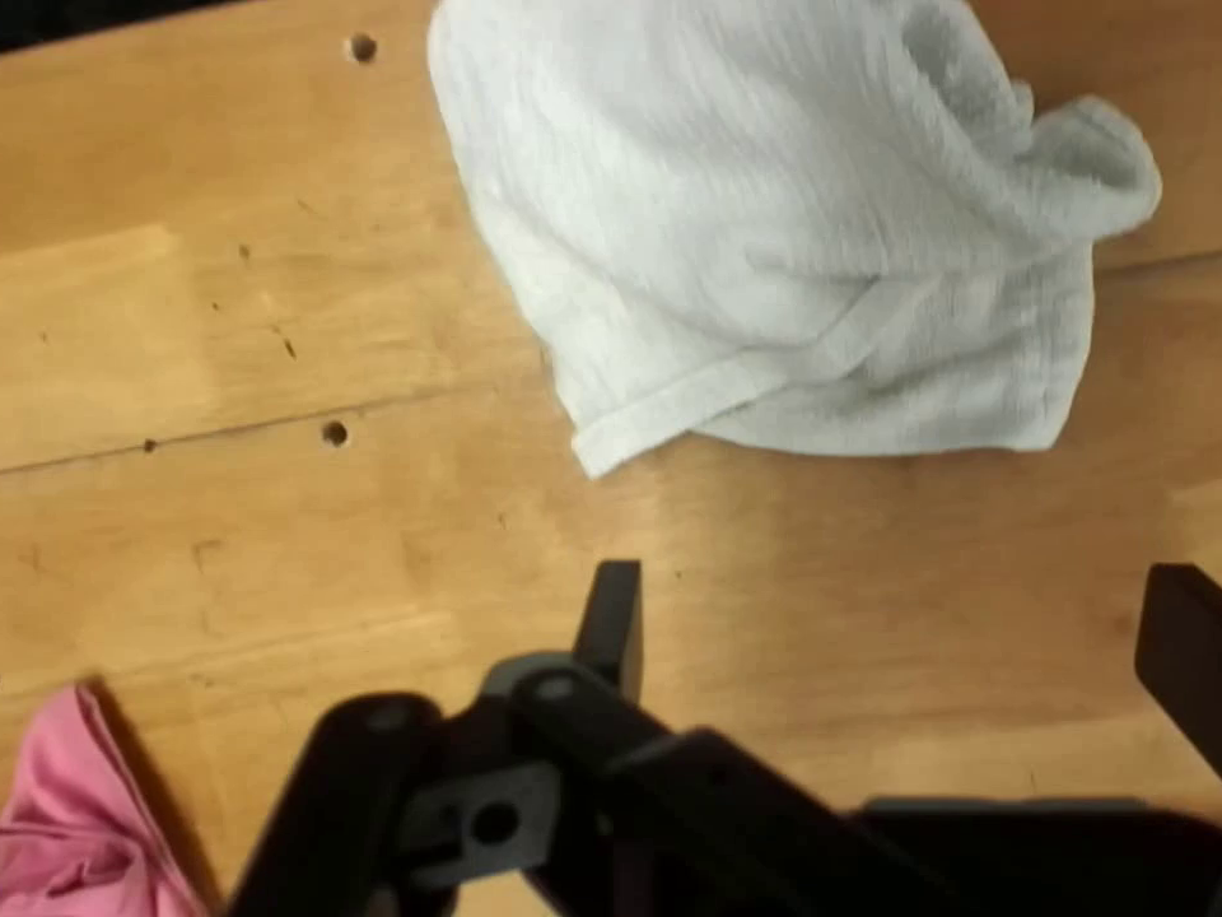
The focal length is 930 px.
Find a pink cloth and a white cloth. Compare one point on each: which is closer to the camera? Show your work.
Pink cloth: pixel (84, 857), depth ≈ 32.9 cm
White cloth: pixel (792, 218), depth ≈ 28.3 cm
Comparison: 28.3 < 32.9
Answer: white cloth
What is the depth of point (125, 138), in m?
0.325
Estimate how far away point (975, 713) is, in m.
0.332
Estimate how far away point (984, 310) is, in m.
0.310
